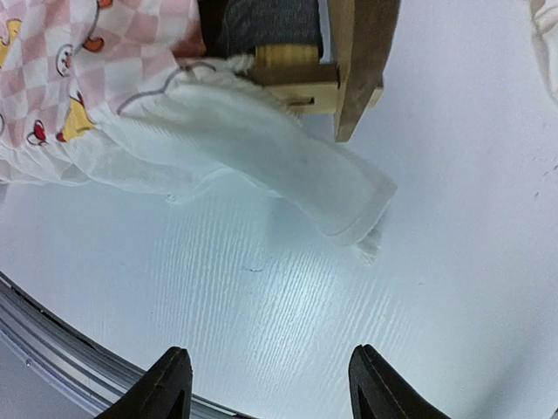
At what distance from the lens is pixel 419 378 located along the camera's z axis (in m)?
0.21

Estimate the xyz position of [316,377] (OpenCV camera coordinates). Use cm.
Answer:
(3.7, 14.2, 22.6)

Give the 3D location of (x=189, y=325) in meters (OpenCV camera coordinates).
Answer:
(-0.072, 0.100, 0.242)

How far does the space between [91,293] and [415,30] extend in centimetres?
37.9

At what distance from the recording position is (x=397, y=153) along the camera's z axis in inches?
7.78

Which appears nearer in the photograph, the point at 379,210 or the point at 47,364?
the point at 379,210

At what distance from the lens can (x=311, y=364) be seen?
0.23 metres

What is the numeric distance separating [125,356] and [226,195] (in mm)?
208

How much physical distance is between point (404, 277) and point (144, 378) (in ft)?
0.62

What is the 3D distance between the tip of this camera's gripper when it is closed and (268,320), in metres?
0.14

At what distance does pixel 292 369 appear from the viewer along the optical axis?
9.00 inches

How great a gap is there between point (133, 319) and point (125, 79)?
0.22 m

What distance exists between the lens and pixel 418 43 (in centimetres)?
18.5

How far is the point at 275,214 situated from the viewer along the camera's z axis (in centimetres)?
21.8

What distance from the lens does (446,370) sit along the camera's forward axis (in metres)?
0.20

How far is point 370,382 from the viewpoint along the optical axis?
0.08 metres

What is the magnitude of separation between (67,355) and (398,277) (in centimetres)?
36.7

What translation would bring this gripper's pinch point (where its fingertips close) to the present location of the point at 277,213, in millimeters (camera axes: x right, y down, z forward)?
(4, -50, 124)

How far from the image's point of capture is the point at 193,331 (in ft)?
0.79

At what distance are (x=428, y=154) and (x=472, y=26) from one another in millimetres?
121

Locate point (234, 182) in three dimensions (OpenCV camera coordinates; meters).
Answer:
(-0.028, -0.021, 0.221)

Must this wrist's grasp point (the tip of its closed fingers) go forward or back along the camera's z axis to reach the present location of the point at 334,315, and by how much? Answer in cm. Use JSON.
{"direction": "forward", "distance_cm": 12.4}

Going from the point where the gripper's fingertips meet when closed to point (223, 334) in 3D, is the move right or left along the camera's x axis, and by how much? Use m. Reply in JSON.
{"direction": "left", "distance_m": 0.041}

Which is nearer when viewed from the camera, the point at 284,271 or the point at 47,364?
the point at 284,271
